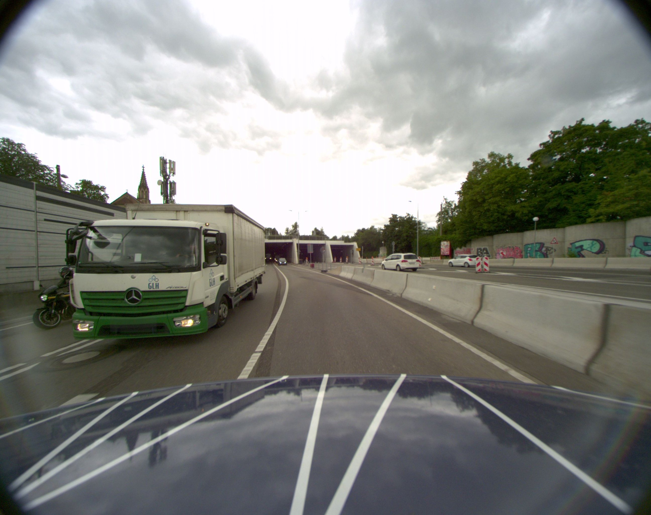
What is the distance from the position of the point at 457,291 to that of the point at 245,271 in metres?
5.96

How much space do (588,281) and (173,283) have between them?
17.7 metres

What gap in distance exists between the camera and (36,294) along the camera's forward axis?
26.8ft

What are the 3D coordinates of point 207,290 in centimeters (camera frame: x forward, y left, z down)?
(474, 246, 63)

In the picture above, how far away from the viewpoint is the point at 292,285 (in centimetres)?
1418

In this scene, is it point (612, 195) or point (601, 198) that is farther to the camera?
point (601, 198)

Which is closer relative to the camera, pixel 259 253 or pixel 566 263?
pixel 259 253

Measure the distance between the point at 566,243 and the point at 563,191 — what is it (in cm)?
678

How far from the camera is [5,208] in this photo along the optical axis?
331 inches

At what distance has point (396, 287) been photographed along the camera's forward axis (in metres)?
8.90

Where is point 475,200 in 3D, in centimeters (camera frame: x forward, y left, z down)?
(3244, -2106, -845)

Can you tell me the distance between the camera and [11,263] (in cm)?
857

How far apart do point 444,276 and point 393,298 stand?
9336 millimetres

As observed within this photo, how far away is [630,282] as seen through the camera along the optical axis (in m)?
10.7

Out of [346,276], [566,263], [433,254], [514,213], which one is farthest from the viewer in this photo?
[433,254]

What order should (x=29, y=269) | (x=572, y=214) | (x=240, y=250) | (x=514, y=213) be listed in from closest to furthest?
(x=240, y=250) → (x=29, y=269) → (x=572, y=214) → (x=514, y=213)

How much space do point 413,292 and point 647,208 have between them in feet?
93.2

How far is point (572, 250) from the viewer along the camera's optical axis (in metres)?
23.1

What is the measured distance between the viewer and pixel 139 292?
4124 mm

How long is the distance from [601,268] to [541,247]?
1062 cm

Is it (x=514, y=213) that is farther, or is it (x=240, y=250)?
(x=514, y=213)

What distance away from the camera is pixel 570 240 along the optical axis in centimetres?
2344

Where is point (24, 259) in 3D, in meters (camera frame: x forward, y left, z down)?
(8.98, 11.87, -0.02)
